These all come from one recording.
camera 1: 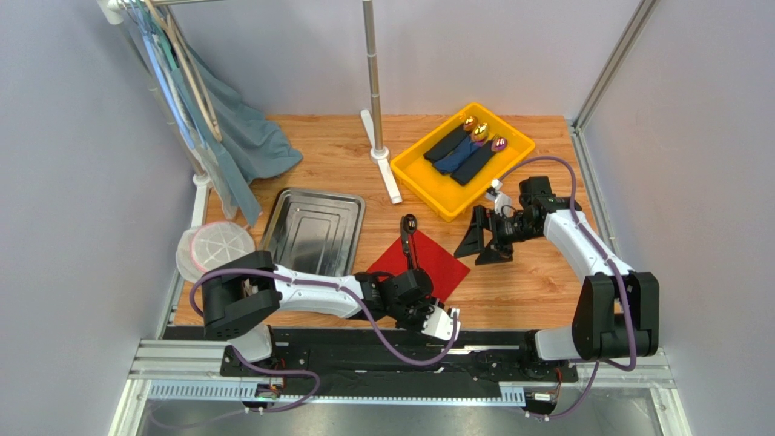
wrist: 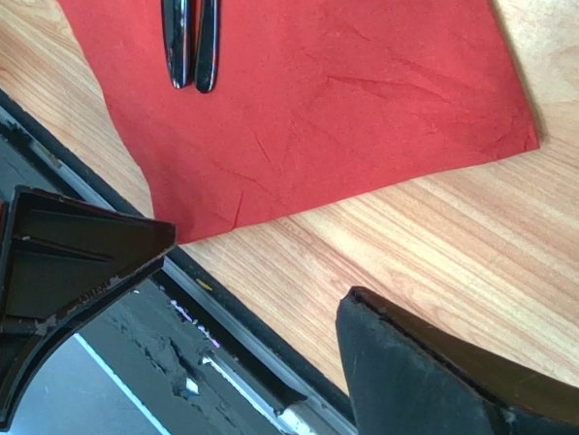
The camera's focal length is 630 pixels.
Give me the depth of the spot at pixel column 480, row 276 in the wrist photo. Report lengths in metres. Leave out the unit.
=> 0.231
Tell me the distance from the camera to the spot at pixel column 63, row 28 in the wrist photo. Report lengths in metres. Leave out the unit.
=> 0.329
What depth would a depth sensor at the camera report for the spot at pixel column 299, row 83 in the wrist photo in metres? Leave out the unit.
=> 0.242
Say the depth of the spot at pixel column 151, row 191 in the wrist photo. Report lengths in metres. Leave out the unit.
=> 0.333
